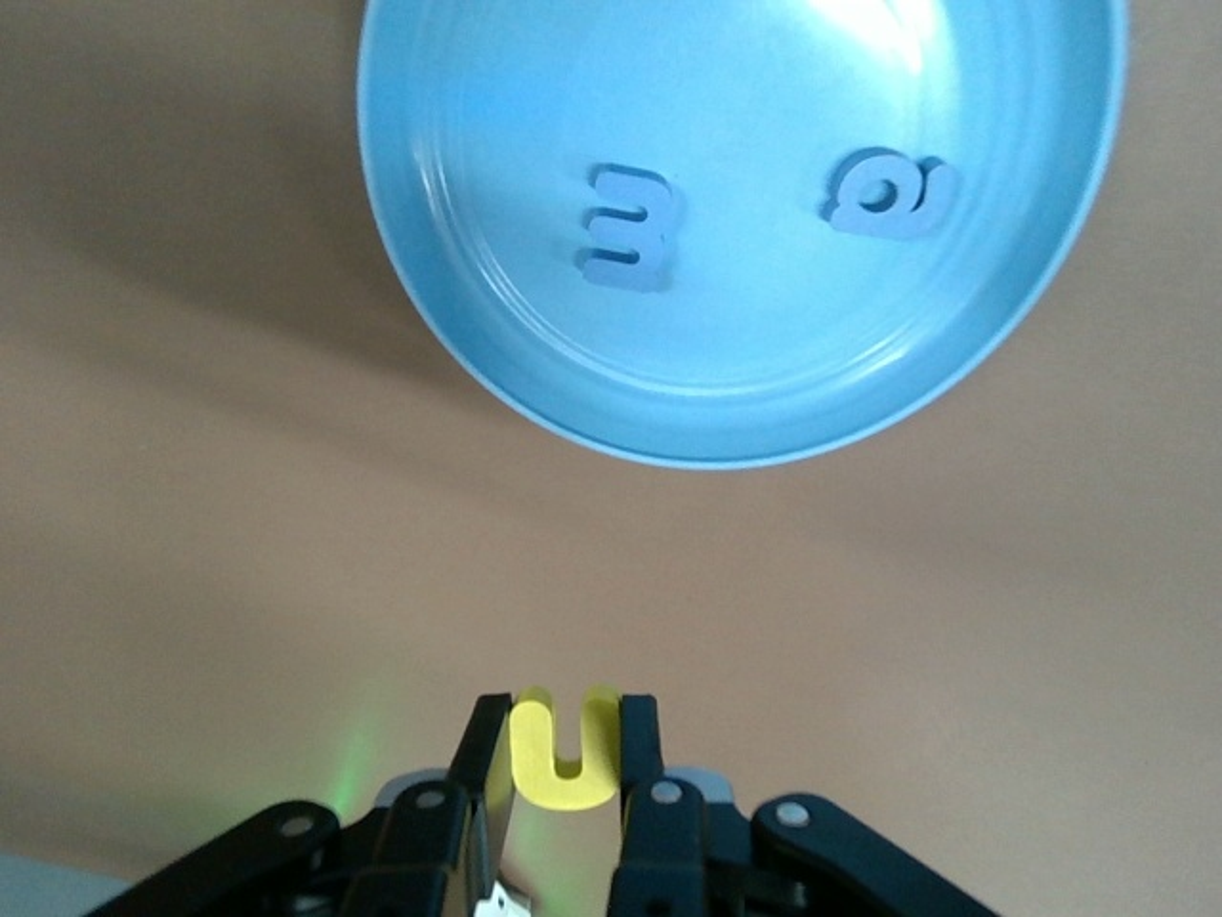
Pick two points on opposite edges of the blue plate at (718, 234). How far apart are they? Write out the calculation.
Real span ≈ 19.5 cm
Edges: (382, 234), (1075, 234)
Span in the image = 1075 - 382 = 693 px
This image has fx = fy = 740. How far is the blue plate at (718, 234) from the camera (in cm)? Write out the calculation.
Depth = focal length × real span / span in the image = 740 × 19.5 / 693 = 20.8 cm
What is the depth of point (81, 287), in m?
0.265
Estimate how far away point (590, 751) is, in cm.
14.9
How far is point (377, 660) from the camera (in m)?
0.391
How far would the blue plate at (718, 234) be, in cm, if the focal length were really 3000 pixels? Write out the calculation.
Depth = focal length × real span / span in the image = 3000 × 19.5 / 693 = 84.4 cm
